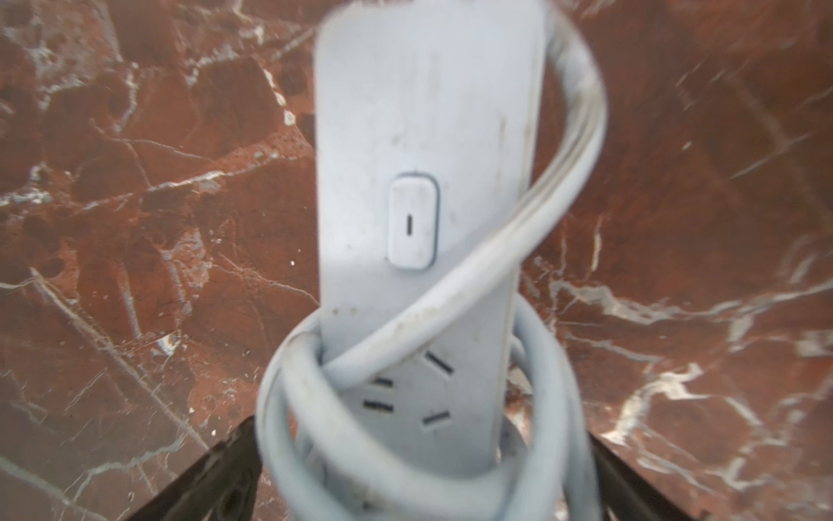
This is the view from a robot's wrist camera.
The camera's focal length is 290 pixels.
> how much distance between gripper fingers and the strip located at (424, 113)
Give it in centimetres. Round it. Return JSON.
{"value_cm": 9}
